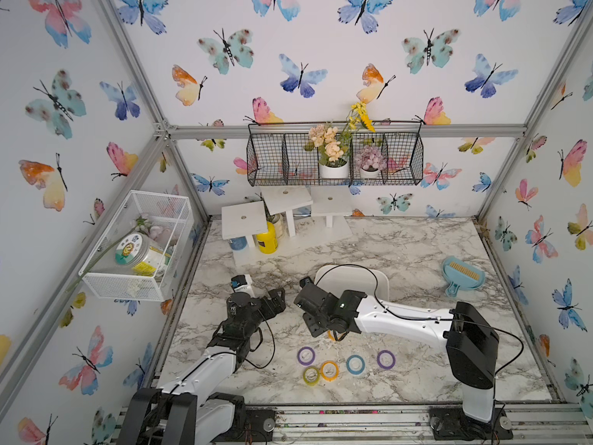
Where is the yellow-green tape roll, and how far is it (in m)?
(311, 383), 0.818 m
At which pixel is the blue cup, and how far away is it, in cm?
(240, 243), 107.8 cm
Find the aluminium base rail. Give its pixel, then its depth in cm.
(543, 425), 75.9 cm
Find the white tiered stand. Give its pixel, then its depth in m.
(249, 220), 1.015 m
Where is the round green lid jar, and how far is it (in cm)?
(134, 248), 64.3 cm
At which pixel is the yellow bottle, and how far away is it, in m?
(267, 243), 1.039 m
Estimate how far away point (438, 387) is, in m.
0.815
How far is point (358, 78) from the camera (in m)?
0.862
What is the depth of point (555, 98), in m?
0.854
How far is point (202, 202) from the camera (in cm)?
120.7
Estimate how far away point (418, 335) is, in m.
0.513
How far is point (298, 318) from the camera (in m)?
0.952
